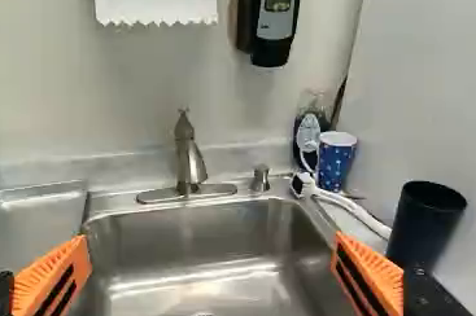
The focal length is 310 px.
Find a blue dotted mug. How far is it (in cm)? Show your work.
Pixel: (335, 148)
Endpoints: (317, 184), (334, 131)
Span in pixels = sqrt((334 - 317)^2 + (184 - 131)^2) = 56 px
Physical span ≈ 14.1 cm
Depth = focal length * physical span / span in pixels = 310 * 14.1 / 56 = 78.1 cm
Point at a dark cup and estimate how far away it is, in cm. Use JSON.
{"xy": [431, 209], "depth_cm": 47.1}
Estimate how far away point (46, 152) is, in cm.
79.2
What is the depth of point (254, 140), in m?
0.887
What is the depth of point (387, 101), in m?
0.650
